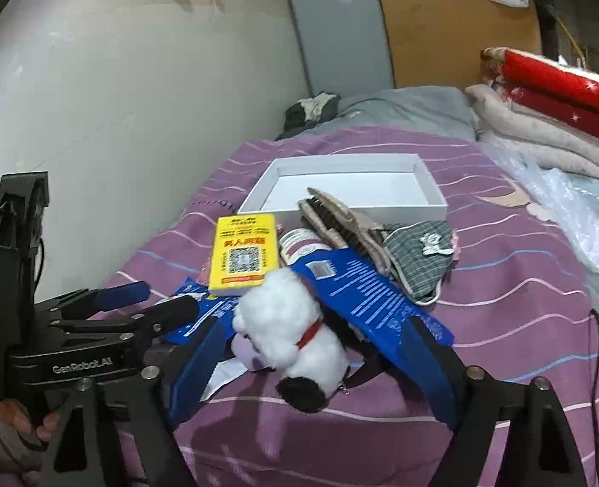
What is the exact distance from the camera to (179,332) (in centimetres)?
20.1

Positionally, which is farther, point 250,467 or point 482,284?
point 482,284

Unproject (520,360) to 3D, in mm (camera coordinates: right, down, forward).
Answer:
(166, 88, 128)

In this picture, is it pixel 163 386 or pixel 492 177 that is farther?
pixel 492 177

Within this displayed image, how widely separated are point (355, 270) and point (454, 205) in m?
0.231

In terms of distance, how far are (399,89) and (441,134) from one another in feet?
1.281

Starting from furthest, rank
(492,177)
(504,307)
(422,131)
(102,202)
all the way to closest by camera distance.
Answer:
(422,131) → (102,202) → (492,177) → (504,307)

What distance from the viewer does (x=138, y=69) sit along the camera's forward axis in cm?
40.2

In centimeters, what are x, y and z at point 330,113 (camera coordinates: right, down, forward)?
(12.0, -52.6, 96.0)

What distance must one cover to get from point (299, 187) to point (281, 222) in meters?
0.142

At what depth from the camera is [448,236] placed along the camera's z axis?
8.62 inches

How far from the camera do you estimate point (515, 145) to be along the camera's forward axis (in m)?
0.570

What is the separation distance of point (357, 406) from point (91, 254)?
51.8 centimetres

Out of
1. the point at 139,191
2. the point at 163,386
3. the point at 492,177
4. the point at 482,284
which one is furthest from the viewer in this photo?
the point at 139,191

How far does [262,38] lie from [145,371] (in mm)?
1110

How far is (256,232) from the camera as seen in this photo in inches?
10.98

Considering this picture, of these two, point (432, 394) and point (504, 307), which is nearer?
point (432, 394)

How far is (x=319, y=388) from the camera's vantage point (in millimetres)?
122

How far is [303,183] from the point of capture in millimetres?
458

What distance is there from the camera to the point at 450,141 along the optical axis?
18.02 inches

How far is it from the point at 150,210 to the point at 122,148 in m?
0.157

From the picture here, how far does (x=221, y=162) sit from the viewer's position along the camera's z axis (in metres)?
0.722

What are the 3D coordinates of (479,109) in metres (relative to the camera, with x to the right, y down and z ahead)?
(0.656, -0.500, 0.697)
